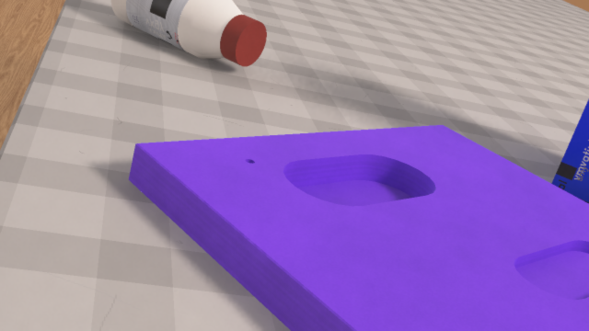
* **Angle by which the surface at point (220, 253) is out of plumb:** 0 degrees
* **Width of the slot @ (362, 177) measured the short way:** 41 mm
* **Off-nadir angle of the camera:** 68 degrees
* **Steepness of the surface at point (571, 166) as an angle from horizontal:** 90 degrees
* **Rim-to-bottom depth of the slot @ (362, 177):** 14 mm
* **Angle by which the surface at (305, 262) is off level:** 0 degrees
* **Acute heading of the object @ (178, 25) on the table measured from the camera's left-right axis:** 36 degrees
